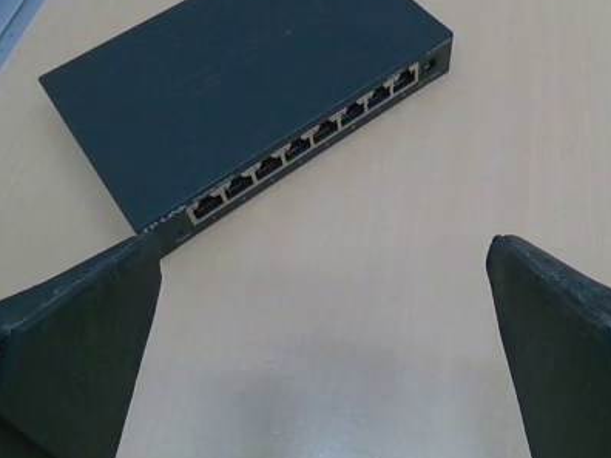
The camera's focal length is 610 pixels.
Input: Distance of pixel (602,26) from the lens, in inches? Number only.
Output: 10.9
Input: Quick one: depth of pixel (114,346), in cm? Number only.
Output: 12.8
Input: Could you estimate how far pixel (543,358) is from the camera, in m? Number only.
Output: 0.111
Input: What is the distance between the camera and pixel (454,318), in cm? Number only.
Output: 22.0
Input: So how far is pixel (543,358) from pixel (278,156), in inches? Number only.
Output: 6.1
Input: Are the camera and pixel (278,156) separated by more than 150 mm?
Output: yes
